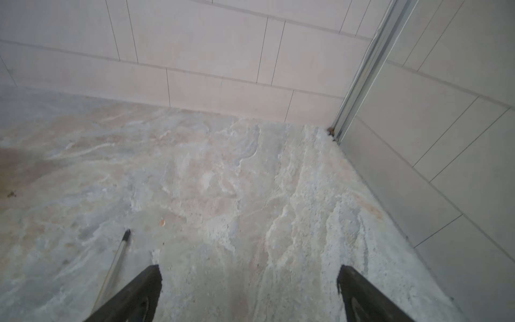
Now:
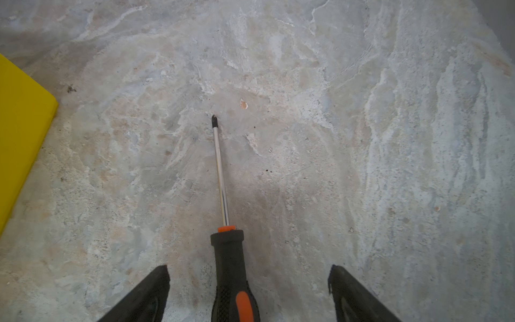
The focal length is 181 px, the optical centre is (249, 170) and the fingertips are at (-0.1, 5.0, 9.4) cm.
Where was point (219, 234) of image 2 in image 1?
out of view
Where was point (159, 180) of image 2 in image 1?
[38, 292]
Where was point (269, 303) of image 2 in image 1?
out of view
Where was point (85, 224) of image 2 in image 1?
out of view
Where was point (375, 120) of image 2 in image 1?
[273, 246]
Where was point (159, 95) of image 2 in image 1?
[90, 207]
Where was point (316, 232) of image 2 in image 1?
out of view
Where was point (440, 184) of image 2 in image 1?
[327, 318]
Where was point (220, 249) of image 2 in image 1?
out of view
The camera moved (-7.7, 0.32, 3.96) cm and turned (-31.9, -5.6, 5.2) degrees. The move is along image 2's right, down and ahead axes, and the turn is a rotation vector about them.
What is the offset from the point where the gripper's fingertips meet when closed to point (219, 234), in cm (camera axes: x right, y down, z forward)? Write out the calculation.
Match in image 1: out of view, so can't triangulate
Depth ≈ 12.7 cm
Right of the camera ≈ -2.1 cm
Down from the camera ≈ 4.2 cm
Offset = (right, down, depth) − fingertips = (-2.1, 4.2, 12.7) − (-0.1, 5.0, 9.4) = (-2.0, -0.8, 3.3) cm
Between the fingers? no
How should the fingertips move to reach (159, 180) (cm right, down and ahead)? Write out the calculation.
Match in image 1: (38, 292)
Lens distortion: small, but non-square pixels can throw off triangulation
Depth ≈ 16.0 cm
Right of the camera = (x − centre x) × depth / focal length = (159 − 249) × 16.0 / 181 = -8.0 cm
Down from the camera = (y − centre y) × depth / focal length = (180 − 170) × 16.0 / 181 = 0.9 cm
Offset = (right, down, depth) − fingertips = (-8.0, 0.9, 16.0) − (-0.1, 5.0, 9.4) = (-7.9, -4.1, 6.6) cm
Between the fingers? no
